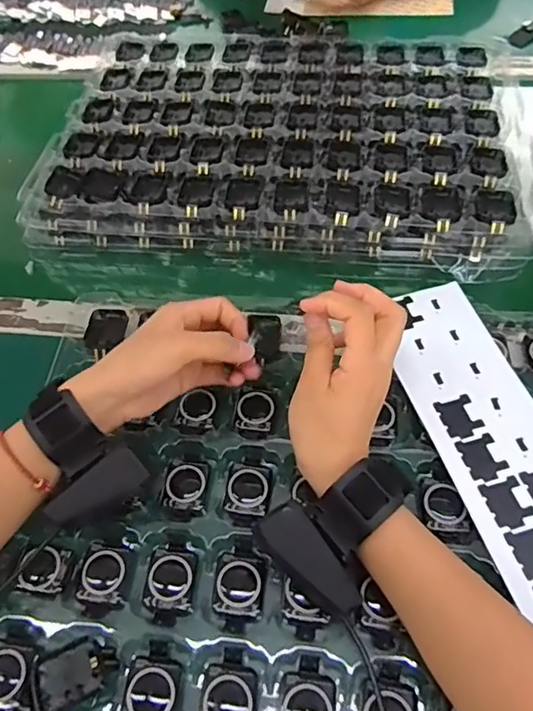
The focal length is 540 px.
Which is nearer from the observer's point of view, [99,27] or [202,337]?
[202,337]

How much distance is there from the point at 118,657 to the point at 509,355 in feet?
1.181

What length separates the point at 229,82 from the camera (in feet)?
2.048

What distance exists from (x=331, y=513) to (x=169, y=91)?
517 mm

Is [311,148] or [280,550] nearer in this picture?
[280,550]

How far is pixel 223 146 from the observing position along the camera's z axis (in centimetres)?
55.8

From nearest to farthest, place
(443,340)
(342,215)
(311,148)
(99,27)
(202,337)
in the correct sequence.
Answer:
(202,337)
(443,340)
(342,215)
(311,148)
(99,27)

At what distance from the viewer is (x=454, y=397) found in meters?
0.418

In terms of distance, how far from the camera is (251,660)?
344mm

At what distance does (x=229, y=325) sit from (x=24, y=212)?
286mm

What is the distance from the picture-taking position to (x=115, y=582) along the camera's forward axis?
1.197ft

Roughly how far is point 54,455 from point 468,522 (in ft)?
0.915

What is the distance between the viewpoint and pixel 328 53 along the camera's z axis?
0.651m

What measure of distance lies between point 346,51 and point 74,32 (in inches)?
17.10

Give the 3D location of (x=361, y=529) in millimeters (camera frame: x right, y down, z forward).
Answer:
(55, 102, 327)

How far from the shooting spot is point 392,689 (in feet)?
1.091

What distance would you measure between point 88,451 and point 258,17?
0.693 m

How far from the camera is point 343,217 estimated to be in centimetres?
49.3

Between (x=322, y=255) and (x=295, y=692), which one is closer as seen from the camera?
(x=295, y=692)

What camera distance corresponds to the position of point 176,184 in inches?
20.67

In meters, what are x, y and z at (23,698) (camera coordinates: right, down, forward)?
(-0.146, 0.206, 0.330)

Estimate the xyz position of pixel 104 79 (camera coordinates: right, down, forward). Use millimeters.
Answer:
(-195, -334, 637)

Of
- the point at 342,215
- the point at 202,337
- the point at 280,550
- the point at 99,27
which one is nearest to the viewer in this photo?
the point at 280,550
